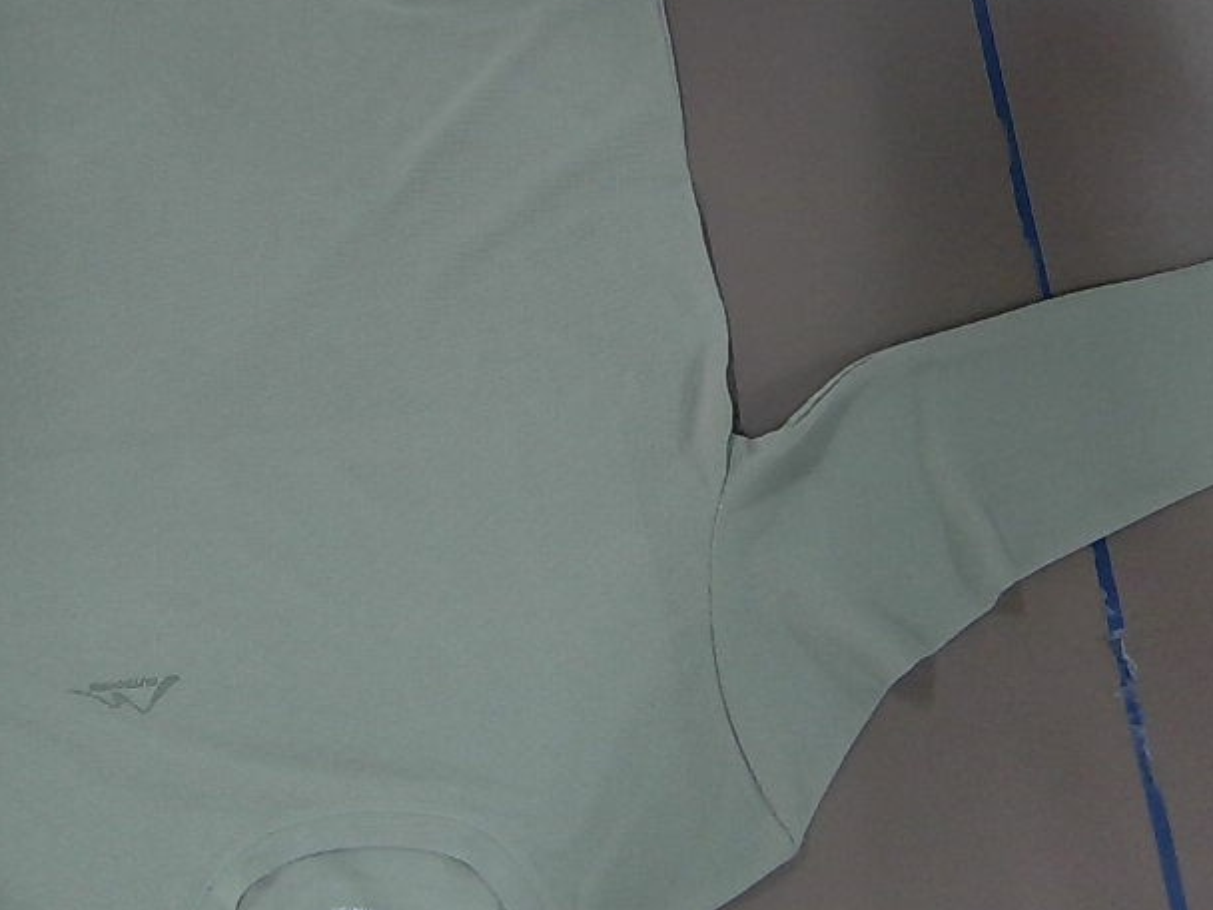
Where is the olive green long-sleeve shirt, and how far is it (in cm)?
(336, 507), 81.4 cm
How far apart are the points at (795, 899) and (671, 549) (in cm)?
19.7
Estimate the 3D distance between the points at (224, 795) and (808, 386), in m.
0.418
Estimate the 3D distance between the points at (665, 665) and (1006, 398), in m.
0.278
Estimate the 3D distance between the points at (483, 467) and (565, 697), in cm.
14.2
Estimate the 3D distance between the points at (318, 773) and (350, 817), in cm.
2.9
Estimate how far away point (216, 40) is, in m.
0.952
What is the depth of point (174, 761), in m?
0.751
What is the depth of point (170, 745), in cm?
75.4
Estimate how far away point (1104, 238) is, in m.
0.922
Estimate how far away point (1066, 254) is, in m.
0.916
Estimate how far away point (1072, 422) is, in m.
0.860
